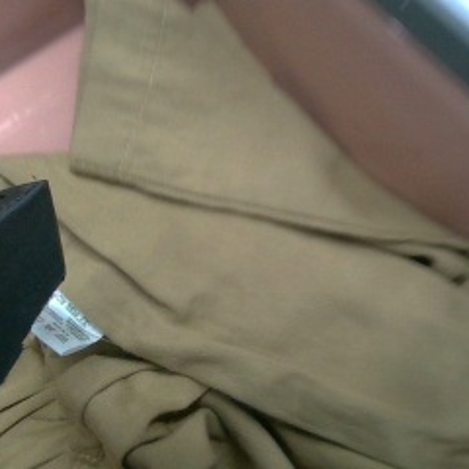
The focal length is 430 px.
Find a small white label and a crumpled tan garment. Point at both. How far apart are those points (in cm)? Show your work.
Small white label: at (65, 327), depth ≈ 11.4 cm
Crumpled tan garment: at (272, 294), depth ≈ 11.8 cm
Offset across the image ≈ 5.7 cm
Depth offset = 11.8 − 11.4 = 0.4 cm
Distance = √(offset across the image² + depth offset²) = √(5.7² + 0.4²) = 5.7 cm
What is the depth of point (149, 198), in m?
0.13
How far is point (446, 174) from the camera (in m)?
0.12
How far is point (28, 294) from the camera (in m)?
0.07
